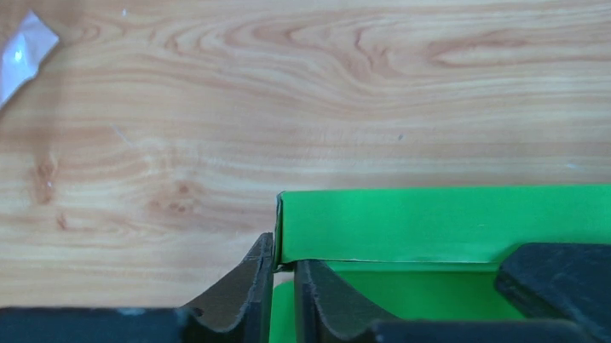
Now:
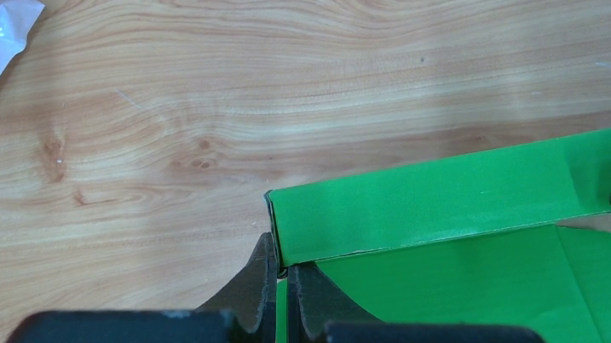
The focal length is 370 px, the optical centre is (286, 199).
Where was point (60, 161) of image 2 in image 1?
[50, 184]
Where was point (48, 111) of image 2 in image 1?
[47, 136]
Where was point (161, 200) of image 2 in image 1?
[136, 236]
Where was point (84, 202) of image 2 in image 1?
[65, 227]
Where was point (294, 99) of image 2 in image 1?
[273, 158]
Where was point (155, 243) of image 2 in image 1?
[124, 277]
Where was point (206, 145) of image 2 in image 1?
[185, 189]
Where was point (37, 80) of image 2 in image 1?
[42, 105]
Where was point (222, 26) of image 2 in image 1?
[218, 79]
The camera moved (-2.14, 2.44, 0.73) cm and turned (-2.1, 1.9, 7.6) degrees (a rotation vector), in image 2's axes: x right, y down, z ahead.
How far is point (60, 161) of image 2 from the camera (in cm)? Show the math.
Same point in image 1: (50, 184)
Lens distortion: small
With the camera's turn undone = (50, 184) rotated by (2.1, -1.9, -7.6) degrees = (31, 203)
Disparity in y = 203 - 161 = 42 px
Pixels from centre = 203 - 199 = 4 px
Depth = (focal length * move down - pixels from centre * move ahead) / disparity = (370 * 2.44 - 4 * 0.73) / 42 = (902.8 - 2.92) / 42 = 899.88 / 42 = 21.4 cm
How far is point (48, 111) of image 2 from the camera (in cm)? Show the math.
Same point in image 1: (47, 136)
Lens distortion: small
With the camera's turn undone = (47, 136) rotated by (2.1, -1.9, -7.6) degrees = (20, 154)
Disparity in y = 154 - 111 = 43 px
Pixels from centre = 154 - 199 = -45 px
Depth = (focal length * move down - pixels from centre * move ahead) / disparity = (370 * 2.44 - (-45) * 0.73) / 43 = (902.8 - (-32.85)) / 43 = 935.65 / 43 = 21.8 cm
